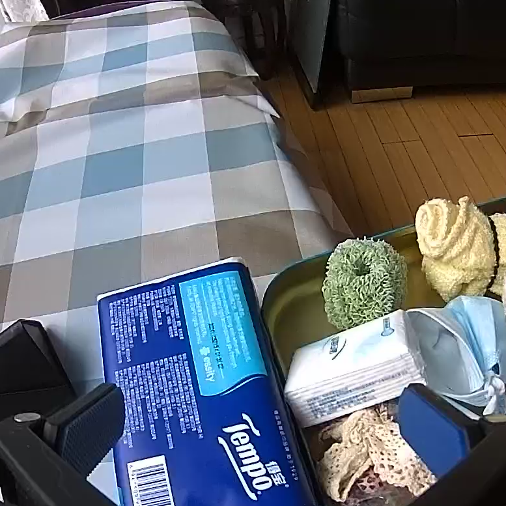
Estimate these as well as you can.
longest dimension the small white tissue packet at (365, 365)
Give it in cm. Tell me briefly.
Answer: About 7.4 centimeters, I think.
Find which of the small white tissue packet at (365, 365) and the checked cloth lies farther from the camera. Tell me briefly.
Answer: It's the checked cloth.
How far apart, point to point, are the checked cloth at (65, 163) and the small white tissue packet at (365, 365)? Give it in cm. Tell me briefly.
Answer: ~38.1 centimeters
